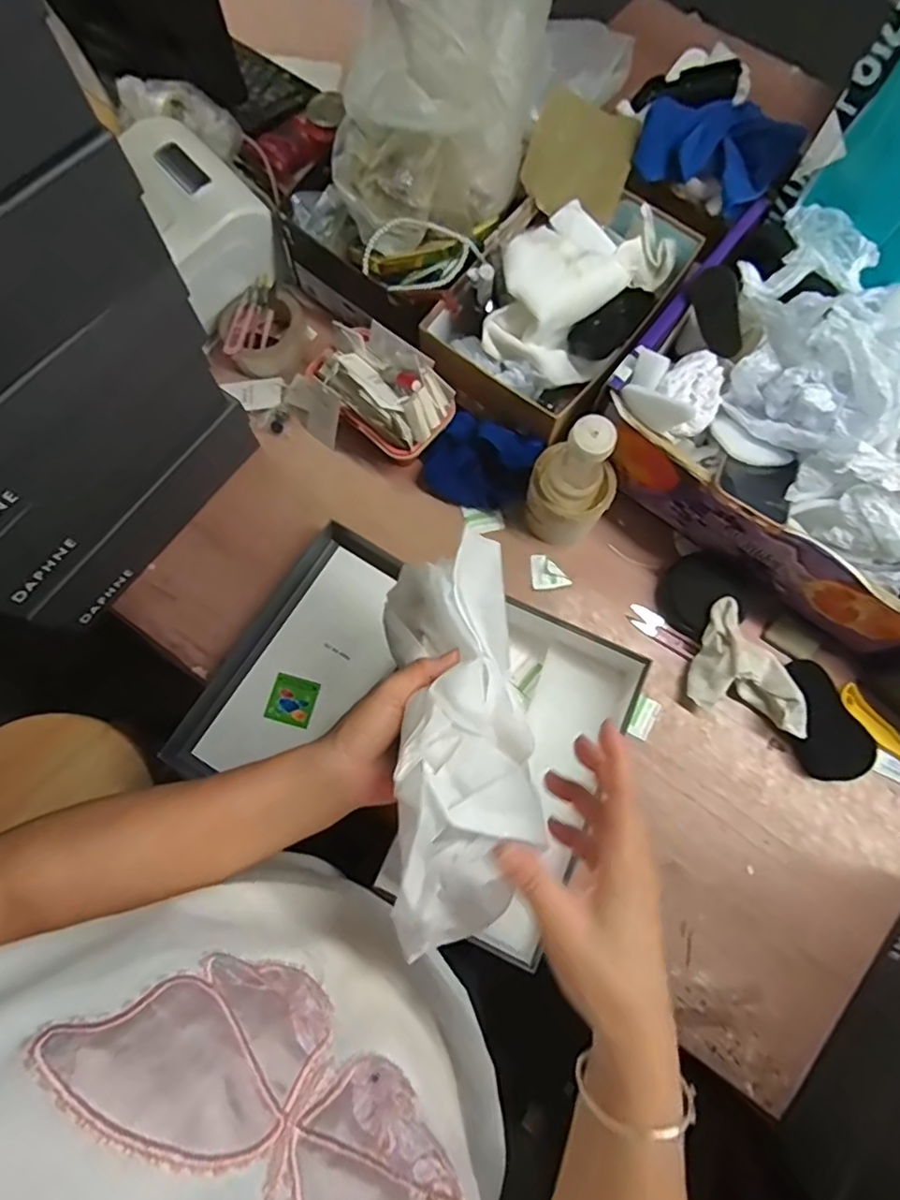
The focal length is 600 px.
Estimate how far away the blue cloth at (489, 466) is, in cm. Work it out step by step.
Edge pixels: (423, 452), (525, 492)
True size ≈ 12.5 cm
Size in the image = sqrt((525 - 423)^2 + (492 - 452)^2) = 110 px
Depth = focal length * true size / size in the image = 600 * 12.5 / 110 = 68.2 cm
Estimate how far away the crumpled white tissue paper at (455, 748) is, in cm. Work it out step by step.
Edge pixels: (466, 530), (481, 932)
True size ≈ 27.4 cm
Size in the image = sqrt((481 - 466)^2 + (932 - 530)^2) = 402 px
Depth = focal length * true size / size in the image = 600 * 27.4 / 402 = 40.9 cm
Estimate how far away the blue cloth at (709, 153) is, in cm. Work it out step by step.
Edge pixels: (650, 104), (788, 169)
True size ≈ 17.0 cm
Size in the image = sqrt((788 - 650)^2 + (169 - 104)^2) = 153 px
Depth = focal length * true size / size in the image = 600 * 17.0 / 153 = 66.7 cm
